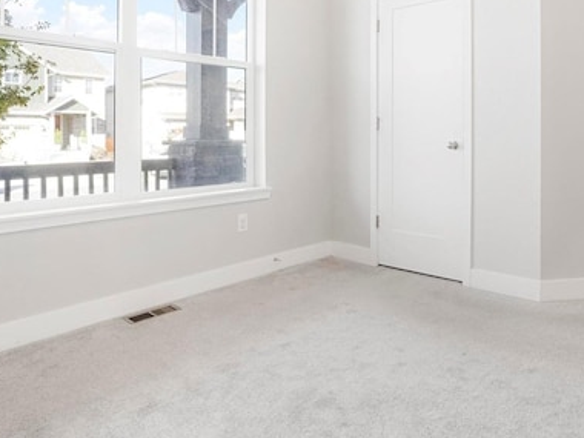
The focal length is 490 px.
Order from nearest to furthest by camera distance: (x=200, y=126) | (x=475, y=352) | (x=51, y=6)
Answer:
(x=475, y=352)
(x=51, y=6)
(x=200, y=126)

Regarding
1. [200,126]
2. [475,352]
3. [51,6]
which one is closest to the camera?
[475,352]

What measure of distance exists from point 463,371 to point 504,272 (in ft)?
3.84

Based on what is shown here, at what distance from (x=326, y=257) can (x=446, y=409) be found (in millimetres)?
2340

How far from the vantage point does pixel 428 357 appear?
7.21 feet

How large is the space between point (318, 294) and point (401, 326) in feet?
2.38

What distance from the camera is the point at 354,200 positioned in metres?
3.91

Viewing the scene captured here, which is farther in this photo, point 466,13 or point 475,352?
point 466,13

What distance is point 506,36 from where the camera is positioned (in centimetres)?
280

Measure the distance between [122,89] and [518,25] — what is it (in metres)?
2.39

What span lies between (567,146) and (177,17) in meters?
2.56

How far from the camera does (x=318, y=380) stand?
207 centimetres

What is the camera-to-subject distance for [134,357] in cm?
242

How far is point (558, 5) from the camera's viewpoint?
261 centimetres

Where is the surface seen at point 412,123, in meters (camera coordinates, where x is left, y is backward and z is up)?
(-0.88, -3.41, 0.69)

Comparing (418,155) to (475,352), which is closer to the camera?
(475,352)

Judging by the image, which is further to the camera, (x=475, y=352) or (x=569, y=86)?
(x=569, y=86)

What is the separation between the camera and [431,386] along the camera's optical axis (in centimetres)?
194

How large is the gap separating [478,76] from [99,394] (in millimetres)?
2640

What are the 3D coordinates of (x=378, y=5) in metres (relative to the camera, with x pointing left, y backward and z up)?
(-0.65, -3.49, 1.61)

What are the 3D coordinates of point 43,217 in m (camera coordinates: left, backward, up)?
(1.18, -2.63, 0.02)

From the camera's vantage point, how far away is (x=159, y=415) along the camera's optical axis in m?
1.90

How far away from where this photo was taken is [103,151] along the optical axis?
9.66 ft
